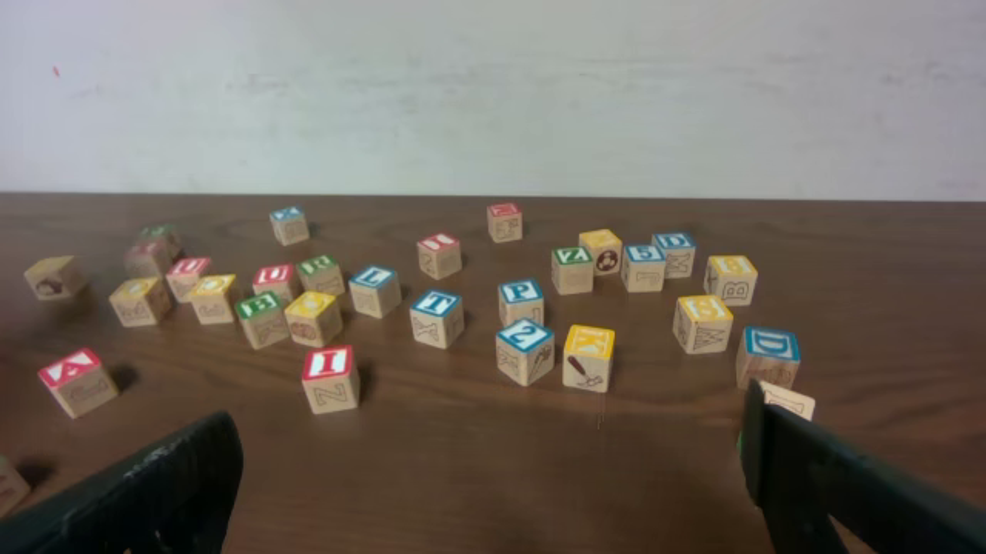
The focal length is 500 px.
Question: What's the approach distance from the fingertips to the cube at (77, 379) (centimetres)?
Answer: Roughly 19.8 centimeters

Question: Determine the left-right offset of the cube at (77, 379) from the fingertips. [centimetres]
Answer: 27.6 centimeters left

